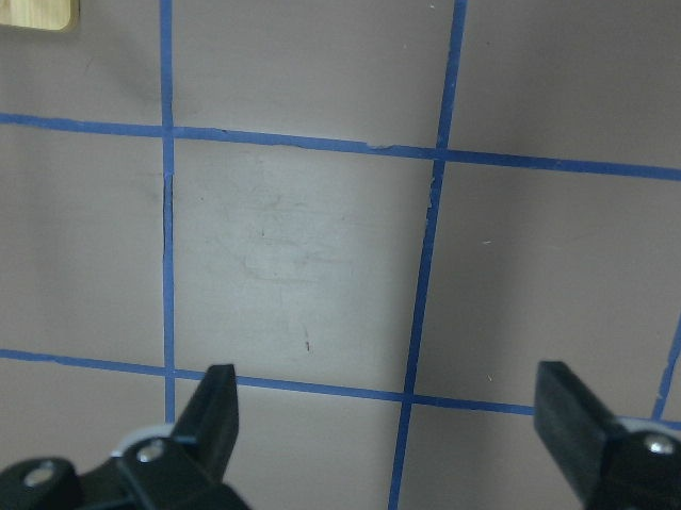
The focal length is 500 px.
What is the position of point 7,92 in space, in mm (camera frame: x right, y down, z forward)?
(-291, -143, 439)

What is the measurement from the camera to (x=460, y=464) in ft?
1.661

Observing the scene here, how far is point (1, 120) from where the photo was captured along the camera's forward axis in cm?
44.7

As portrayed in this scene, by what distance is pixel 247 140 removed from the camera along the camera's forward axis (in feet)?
1.426

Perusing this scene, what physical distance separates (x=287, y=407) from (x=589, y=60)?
415 millimetres

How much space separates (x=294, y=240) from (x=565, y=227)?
0.240 meters

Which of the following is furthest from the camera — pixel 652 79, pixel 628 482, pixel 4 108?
pixel 4 108

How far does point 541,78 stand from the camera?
403 millimetres

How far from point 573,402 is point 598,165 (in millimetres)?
359

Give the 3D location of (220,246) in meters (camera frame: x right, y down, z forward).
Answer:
(-0.111, -0.008, 0.463)

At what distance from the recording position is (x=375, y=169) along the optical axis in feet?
1.421

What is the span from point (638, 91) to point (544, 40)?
0.089m

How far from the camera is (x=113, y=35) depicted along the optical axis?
0.420 m

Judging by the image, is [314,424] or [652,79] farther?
[314,424]

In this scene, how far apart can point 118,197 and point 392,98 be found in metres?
0.261

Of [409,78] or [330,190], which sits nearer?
[409,78]

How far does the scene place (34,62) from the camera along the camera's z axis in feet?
1.413

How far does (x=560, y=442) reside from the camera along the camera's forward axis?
0.126 meters

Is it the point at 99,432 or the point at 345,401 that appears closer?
the point at 345,401

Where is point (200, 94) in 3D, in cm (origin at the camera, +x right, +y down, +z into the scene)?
(-11.9, -13.8, 42.8)

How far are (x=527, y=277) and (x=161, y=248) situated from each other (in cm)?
33.7

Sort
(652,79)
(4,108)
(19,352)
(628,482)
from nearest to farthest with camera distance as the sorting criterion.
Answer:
(628,482) → (652,79) → (4,108) → (19,352)

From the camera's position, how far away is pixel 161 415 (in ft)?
1.696
